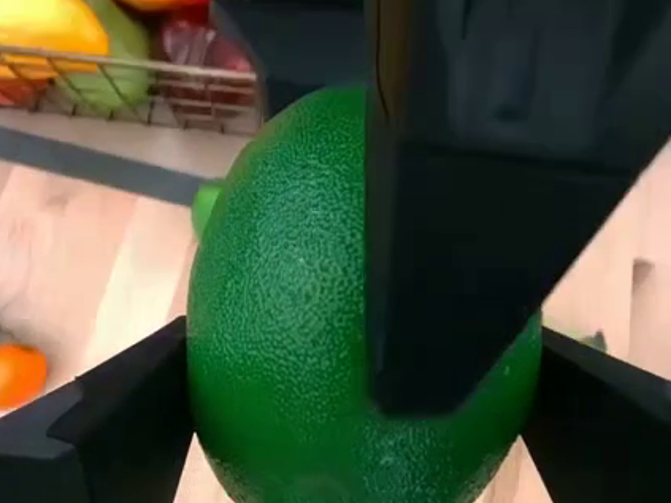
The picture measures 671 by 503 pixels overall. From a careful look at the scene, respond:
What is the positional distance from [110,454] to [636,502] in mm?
70

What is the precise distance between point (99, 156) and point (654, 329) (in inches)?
17.02

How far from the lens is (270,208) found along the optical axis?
0.077 meters

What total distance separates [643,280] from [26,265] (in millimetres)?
453

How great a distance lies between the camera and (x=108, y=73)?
1.009 feet

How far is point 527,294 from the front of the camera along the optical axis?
60 mm

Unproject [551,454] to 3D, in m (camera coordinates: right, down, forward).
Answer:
(0.036, 0.034, 0.089)

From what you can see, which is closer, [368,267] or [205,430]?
[368,267]

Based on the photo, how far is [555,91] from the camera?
0.155 feet

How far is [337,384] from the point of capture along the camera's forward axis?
7.2cm

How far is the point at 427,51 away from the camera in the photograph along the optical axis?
4.5 centimetres

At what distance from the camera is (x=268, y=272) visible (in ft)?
0.244

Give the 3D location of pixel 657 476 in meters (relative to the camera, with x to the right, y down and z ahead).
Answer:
(0.040, 0.028, 0.066)

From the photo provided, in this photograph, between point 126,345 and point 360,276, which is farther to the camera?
point 126,345

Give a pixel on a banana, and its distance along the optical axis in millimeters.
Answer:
(7, 11), 273 millimeters

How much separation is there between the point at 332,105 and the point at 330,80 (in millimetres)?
55

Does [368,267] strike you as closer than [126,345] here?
Yes

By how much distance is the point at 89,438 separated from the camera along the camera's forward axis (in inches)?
2.37
